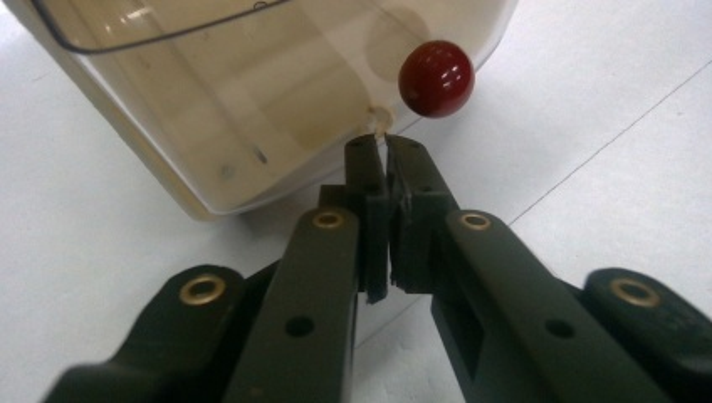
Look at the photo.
is pixel 516,69 further away than 200mm from cam No
Say how far pixel 549,145 is from pixel 287,120. I need it in mm. 101
Depth-wise, pixel 630,93 or pixel 331,96: which comes first? pixel 331,96
I'd like the distance from the camera to pixel 554,168. I need it in mm. 138
Distance of pixel 549,145 from the lens, in mm? 143
camera to pixel 287,120 distance pls
I need it in mm. 124
What's the range from the camera to pixel 99,296, in mm? 116
Estimate the distance that separates pixel 630,93 and pixel 331,96. I need it in mm. 129
